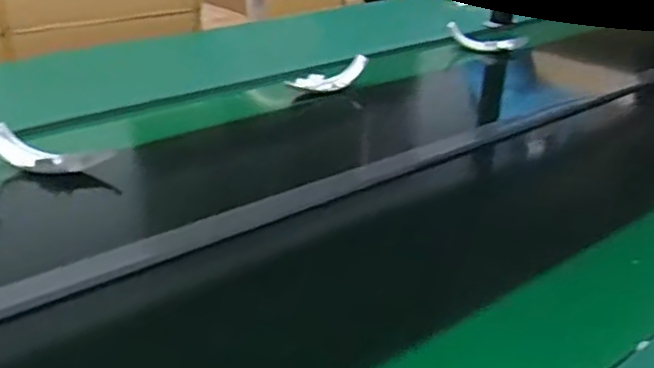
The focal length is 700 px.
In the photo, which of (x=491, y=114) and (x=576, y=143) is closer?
(x=491, y=114)

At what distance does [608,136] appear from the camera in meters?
2.004

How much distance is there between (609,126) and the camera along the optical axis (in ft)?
6.572

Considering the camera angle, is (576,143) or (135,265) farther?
(576,143)

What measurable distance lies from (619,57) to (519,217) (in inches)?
22.57

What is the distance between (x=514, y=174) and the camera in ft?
7.100

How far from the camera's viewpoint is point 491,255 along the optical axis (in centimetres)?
225.7

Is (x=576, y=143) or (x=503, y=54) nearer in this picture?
(x=503, y=54)

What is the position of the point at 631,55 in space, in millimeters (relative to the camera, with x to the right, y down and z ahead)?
(921, -389, 2121)

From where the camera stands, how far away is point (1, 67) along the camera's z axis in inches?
57.67

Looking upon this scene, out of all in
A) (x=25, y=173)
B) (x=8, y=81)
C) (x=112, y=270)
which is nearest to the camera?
(x=112, y=270)

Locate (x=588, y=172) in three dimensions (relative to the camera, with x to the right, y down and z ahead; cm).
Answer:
(75.8, -3.3, 203.4)

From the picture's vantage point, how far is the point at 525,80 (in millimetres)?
2328

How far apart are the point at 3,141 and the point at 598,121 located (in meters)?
1.622

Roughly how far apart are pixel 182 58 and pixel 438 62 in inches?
23.59

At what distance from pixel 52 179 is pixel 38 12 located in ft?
2.541

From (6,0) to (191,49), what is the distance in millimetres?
411

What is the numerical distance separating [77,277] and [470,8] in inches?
48.64

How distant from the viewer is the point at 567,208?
209.3 centimetres

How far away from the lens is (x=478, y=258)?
226.3 cm

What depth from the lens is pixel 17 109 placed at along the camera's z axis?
143.3 centimetres

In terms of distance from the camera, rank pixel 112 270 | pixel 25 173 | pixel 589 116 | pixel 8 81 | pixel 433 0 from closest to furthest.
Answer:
pixel 112 270 < pixel 25 173 < pixel 8 81 < pixel 433 0 < pixel 589 116

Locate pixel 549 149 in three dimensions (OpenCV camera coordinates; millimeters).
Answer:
(670, -104, 2112)
